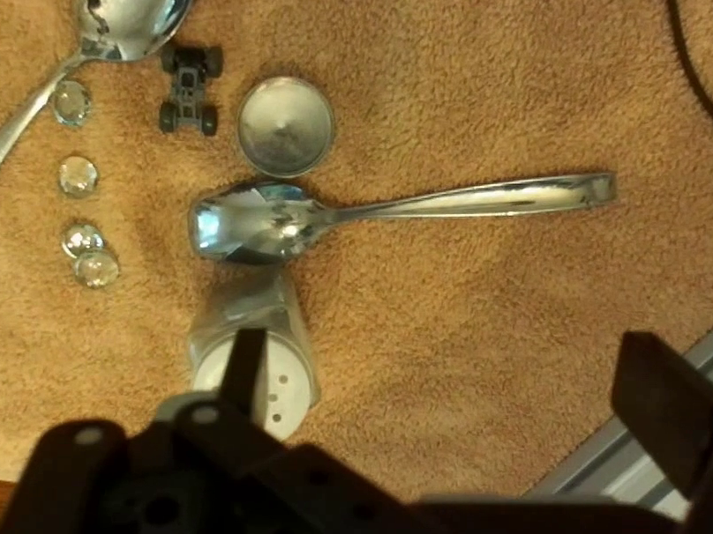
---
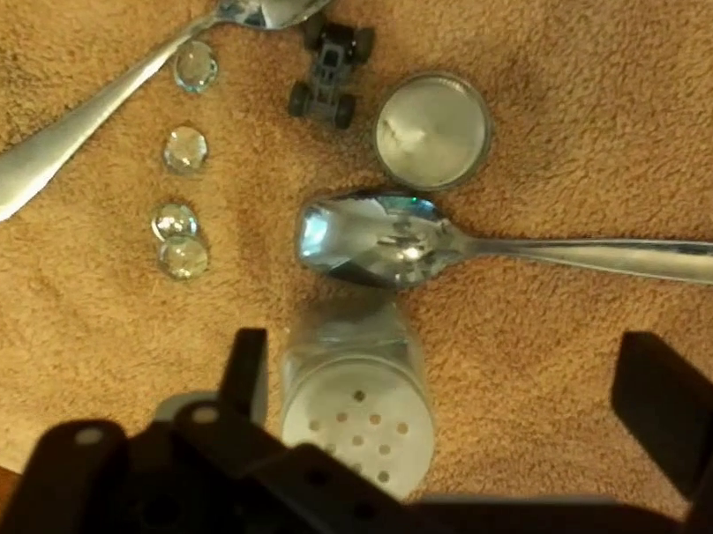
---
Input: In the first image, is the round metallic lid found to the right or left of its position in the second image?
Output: left
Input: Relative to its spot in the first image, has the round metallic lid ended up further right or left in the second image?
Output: right
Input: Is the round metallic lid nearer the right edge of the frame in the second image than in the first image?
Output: yes
